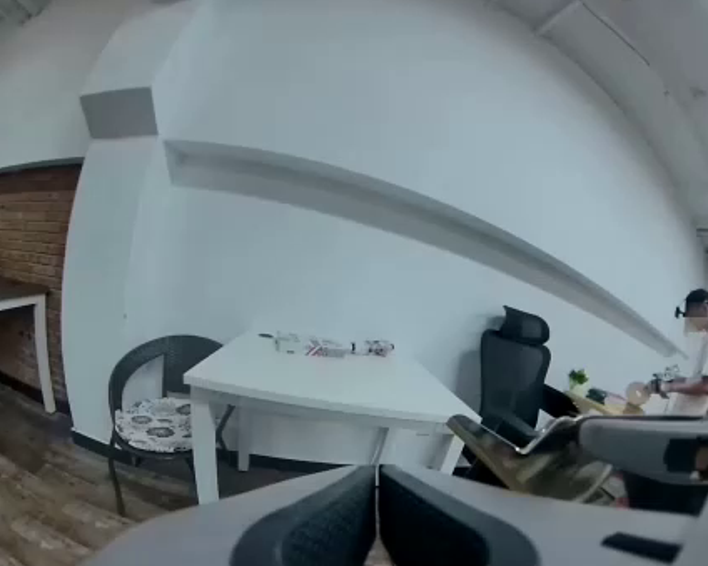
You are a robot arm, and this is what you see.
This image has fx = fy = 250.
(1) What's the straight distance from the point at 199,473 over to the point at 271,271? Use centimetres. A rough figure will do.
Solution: 83 centimetres.
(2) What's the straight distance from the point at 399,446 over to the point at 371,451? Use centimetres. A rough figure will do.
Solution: 16 centimetres.
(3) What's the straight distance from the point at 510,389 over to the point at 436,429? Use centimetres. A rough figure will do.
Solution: 78 centimetres.
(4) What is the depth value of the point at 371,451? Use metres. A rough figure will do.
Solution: 1.17 metres.
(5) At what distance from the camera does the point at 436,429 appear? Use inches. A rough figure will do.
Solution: 23 inches.
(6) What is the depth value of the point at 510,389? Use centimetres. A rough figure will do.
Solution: 109 centimetres.
